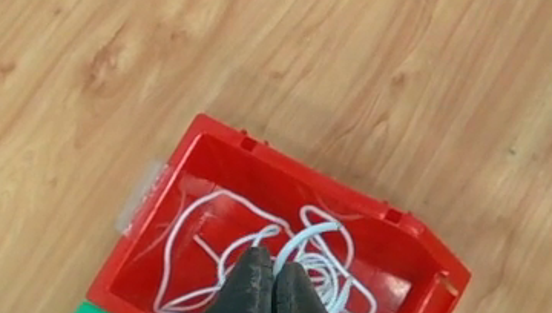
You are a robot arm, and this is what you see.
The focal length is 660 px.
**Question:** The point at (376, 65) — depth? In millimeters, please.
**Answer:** About 461 mm.

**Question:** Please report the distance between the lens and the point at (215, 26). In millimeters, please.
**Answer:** About 477 mm.

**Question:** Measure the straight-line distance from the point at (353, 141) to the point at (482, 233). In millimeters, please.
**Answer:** About 103 mm.

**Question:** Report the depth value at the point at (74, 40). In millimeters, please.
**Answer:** About 481 mm.

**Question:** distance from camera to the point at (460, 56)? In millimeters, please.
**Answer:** About 459 mm.

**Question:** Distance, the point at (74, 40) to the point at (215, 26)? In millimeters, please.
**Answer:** About 102 mm.

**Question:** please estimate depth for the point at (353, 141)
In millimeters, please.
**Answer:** About 446 mm.

